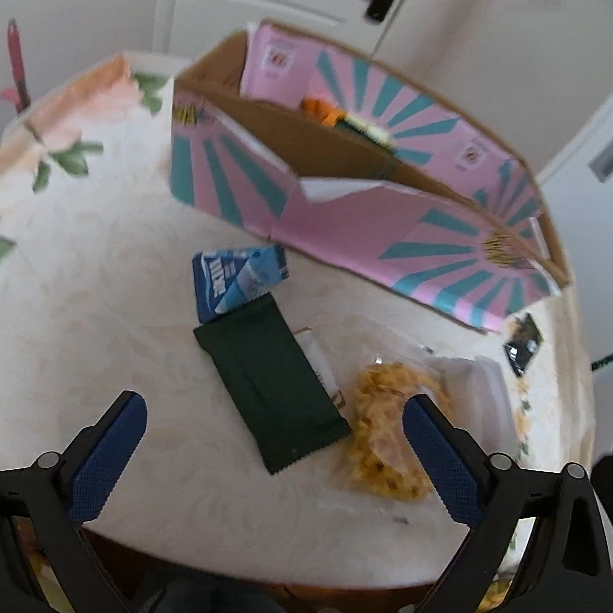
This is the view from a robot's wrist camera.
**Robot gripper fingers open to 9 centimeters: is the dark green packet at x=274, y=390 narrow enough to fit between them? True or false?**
True

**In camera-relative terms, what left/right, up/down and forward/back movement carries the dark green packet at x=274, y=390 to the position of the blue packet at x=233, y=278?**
Left by 2.3 centimeters; up by 6.1 centimeters; forward by 1.2 centimeters

